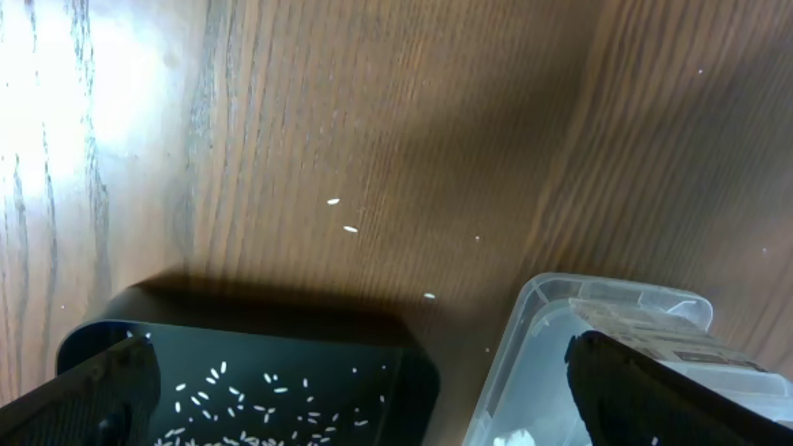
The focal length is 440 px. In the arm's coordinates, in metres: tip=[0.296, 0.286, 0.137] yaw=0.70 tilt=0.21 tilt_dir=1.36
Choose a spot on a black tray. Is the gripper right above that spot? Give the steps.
Black tray: at (262, 364)
Going straight down, the gripper lands at: (311, 176)
Gap right in the picture ≈ -0.033 m
Gap up in the picture ≈ -0.115 m
Picture right, in the arm's axes = (cos(yaw), sin(yaw)) = (cos(0.70), sin(0.70)) = (0.765, 0.644)
Picture up, in the arm's axes = (-sin(yaw), cos(yaw)) = (-0.644, 0.765)
Move = gap right · picture right + gap up · picture up = -0.033 · (0.765, 0.644) + (-0.115) · (-0.644, 0.765) = (0.049, -0.109) m
Goal = tip + move = (0.296, 0.286) + (0.049, -0.109) = (0.345, 0.177) m
Length of the move = √(0.049² + (-0.109)²) = 0.120 m
Lined up (within 0.02 m)? 0.120 ≥ 0.02, so no
